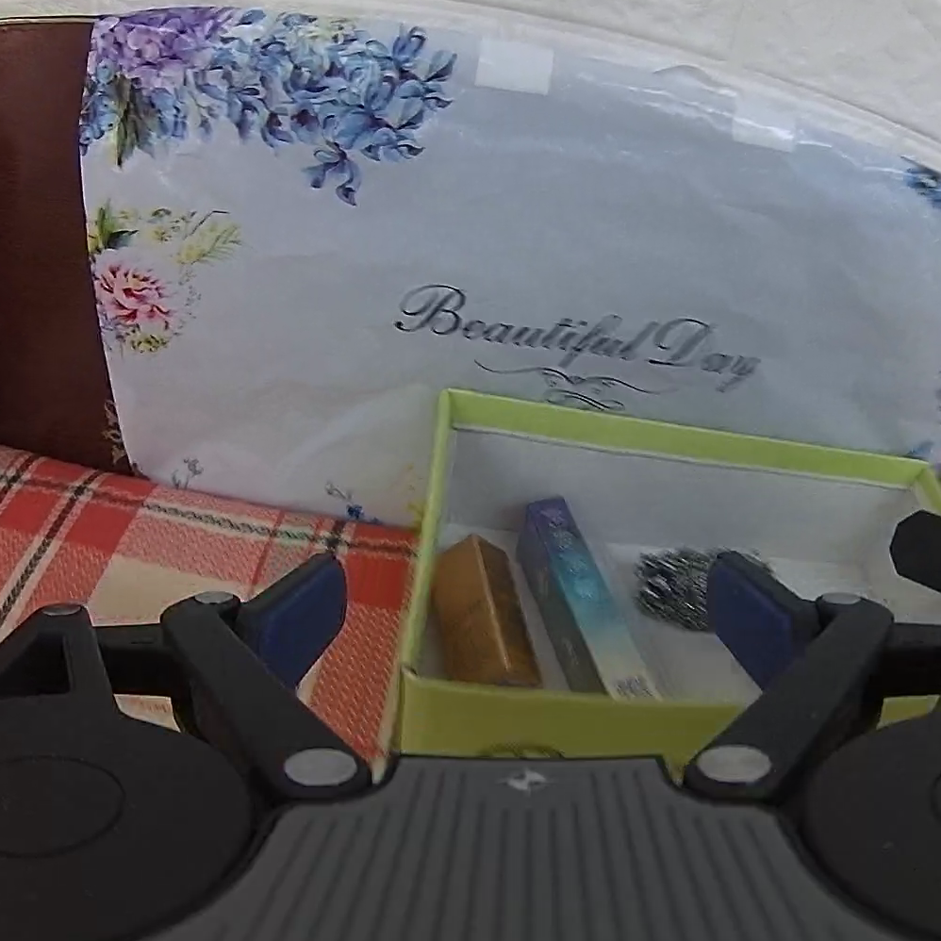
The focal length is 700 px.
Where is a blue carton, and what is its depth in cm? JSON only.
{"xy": [583, 608], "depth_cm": 29.8}
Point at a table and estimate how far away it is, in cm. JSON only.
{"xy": [64, 528], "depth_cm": 31.3}
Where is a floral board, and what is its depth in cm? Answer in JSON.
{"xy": [536, 245], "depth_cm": 29.4}
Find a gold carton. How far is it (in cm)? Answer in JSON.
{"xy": [484, 618], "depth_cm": 28.5}
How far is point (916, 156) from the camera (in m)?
0.288
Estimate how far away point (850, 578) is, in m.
0.389
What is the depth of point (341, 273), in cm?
29.7
